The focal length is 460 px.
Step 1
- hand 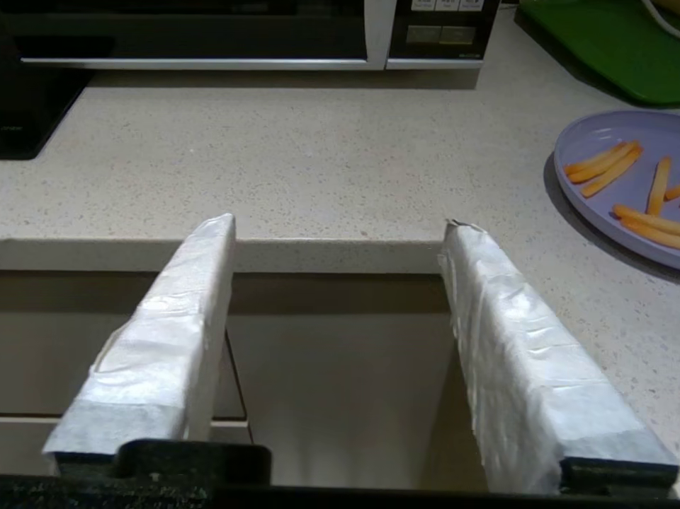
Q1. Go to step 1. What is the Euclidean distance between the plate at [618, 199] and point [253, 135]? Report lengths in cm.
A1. 30.5

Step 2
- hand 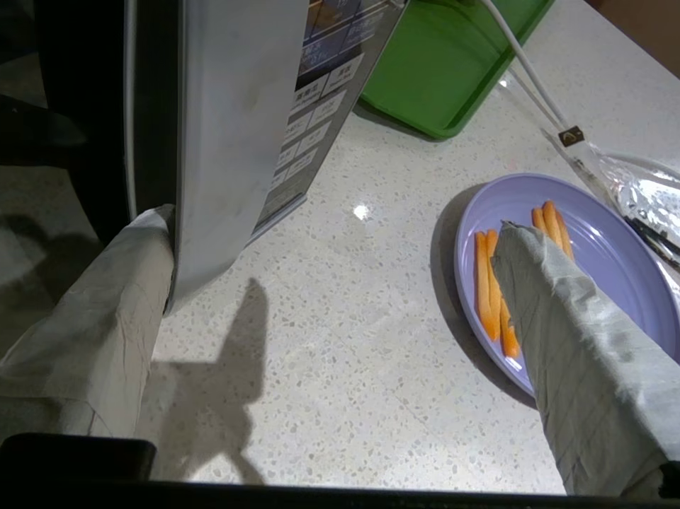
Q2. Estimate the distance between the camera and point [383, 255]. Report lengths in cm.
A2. 30.6

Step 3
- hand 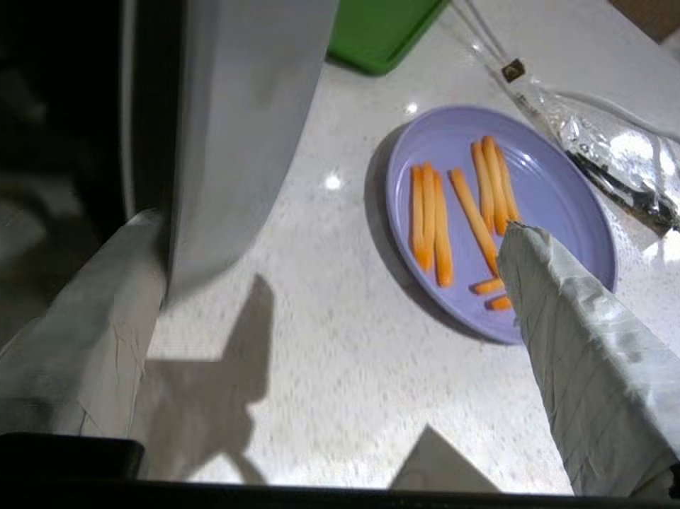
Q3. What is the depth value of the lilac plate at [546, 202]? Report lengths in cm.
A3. 39.2

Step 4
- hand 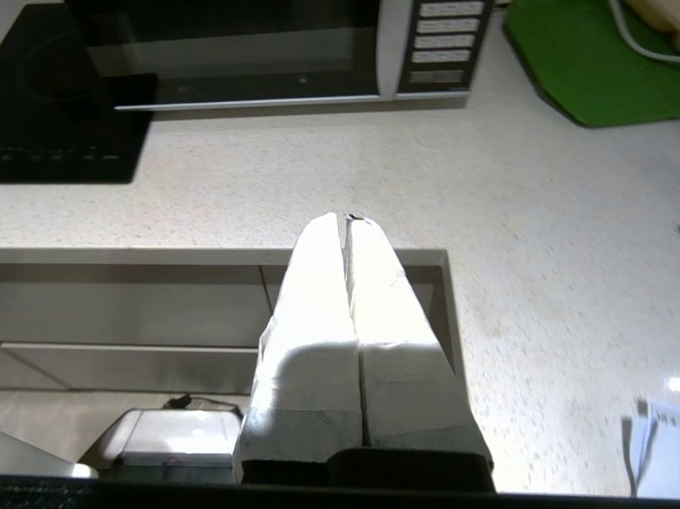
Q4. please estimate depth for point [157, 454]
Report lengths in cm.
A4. 89.8

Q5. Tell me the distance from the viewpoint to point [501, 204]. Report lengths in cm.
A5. 54.0

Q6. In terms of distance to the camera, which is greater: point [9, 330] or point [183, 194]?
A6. point [9, 330]

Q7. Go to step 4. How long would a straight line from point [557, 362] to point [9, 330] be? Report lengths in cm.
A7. 81.8

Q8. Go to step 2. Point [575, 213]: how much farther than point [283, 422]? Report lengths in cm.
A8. 15.8

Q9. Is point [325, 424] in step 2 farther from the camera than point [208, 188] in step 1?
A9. No.

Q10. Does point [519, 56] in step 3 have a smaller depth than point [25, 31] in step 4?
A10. Yes.

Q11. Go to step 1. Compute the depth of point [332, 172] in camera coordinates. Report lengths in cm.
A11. 37.3

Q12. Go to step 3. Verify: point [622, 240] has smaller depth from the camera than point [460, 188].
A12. No.

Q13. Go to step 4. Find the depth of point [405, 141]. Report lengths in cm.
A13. 59.3

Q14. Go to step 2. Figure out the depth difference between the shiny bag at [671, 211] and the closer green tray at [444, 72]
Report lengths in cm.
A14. 6.5

